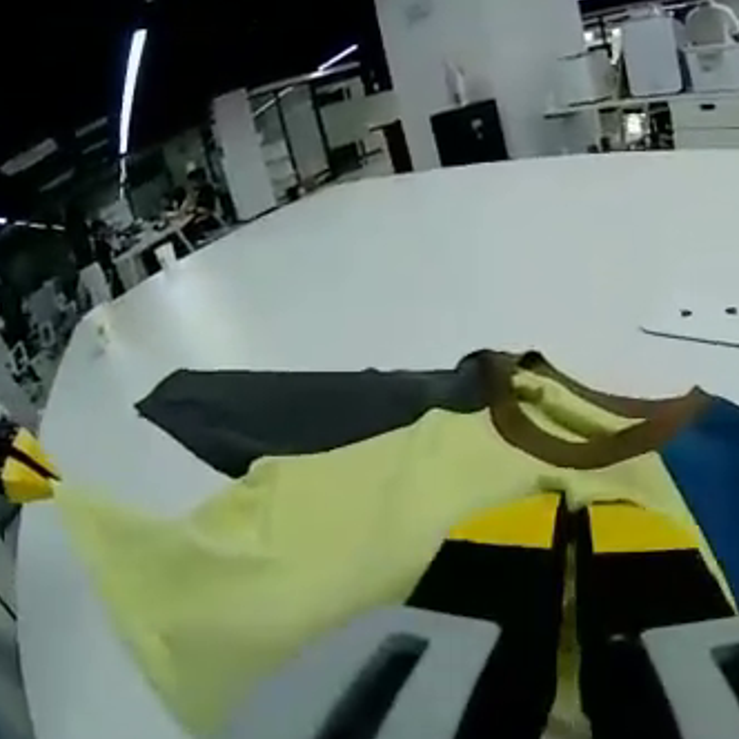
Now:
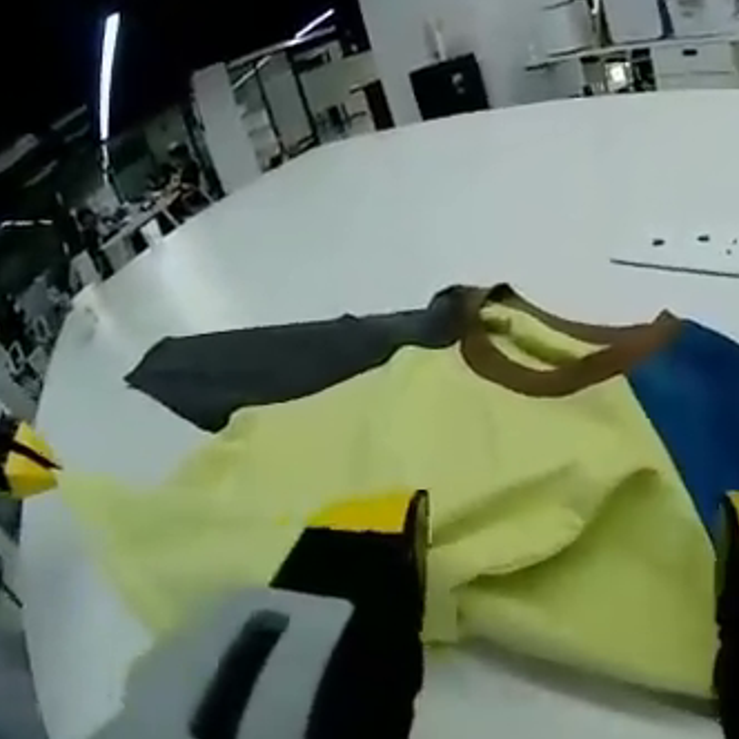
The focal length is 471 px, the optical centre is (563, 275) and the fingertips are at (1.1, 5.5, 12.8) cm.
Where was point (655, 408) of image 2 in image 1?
[688, 486]
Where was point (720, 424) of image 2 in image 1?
out of view
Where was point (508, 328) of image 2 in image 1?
[540, 397]
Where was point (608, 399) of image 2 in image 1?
[641, 475]
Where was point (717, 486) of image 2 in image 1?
out of view
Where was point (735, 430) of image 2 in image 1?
out of view
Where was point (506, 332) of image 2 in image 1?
[537, 401]
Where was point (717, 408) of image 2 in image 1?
out of view
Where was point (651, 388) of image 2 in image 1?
[684, 466]
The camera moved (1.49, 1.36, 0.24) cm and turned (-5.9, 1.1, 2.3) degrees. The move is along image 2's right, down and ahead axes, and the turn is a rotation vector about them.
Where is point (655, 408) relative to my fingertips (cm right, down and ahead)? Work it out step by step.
In image 1: (688, 486)
Lens distortion: too large to triangulate
Estimated depth: about 20.1 cm
Right of the camera: about 4.1 cm
Down from the camera: about 5.9 cm
From the fingertips = (right, down, depth) - fingertips = (4.1, 5.9, 20.1) - (1.1, 5.5, 12.8) = (3.0, 0.4, 7.3) cm
Would closing now pinch that exact spot? no
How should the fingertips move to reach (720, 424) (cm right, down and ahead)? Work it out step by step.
In image 1: out of view, so can't triangulate
Estimated depth: about 18.2 cm
Right of the camera: about 6.5 cm
Down from the camera: about 6.2 cm
From the fingertips = (right, down, depth) - fingertips = (6.5, 6.2, 18.2) - (1.1, 5.5, 12.8) = (5.4, 0.7, 5.4) cm
Would closing now pinch that exact spot? no
